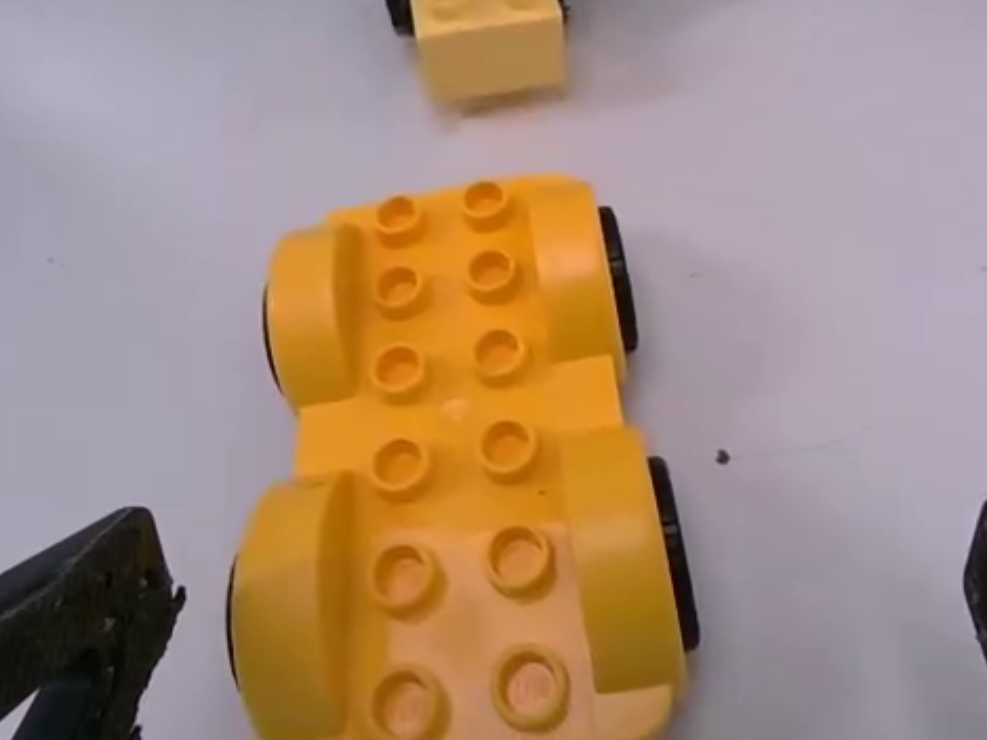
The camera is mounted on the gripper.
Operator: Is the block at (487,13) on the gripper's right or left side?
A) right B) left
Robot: B
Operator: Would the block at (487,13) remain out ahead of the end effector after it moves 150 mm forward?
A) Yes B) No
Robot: B
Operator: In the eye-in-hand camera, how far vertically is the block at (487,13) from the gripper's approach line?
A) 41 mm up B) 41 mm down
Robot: A
